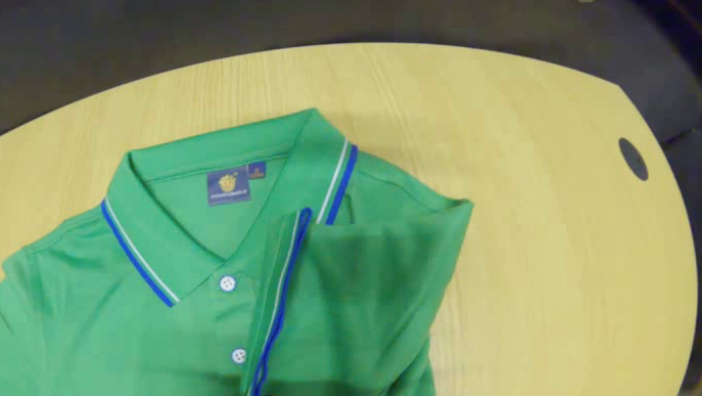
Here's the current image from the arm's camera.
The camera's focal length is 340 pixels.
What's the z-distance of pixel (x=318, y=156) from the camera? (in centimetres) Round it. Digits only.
21
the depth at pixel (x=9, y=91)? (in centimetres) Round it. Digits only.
18
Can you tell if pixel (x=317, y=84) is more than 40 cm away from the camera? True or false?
False
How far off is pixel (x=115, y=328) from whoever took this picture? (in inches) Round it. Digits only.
6
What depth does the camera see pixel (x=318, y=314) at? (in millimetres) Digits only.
164
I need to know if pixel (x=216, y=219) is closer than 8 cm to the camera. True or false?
False
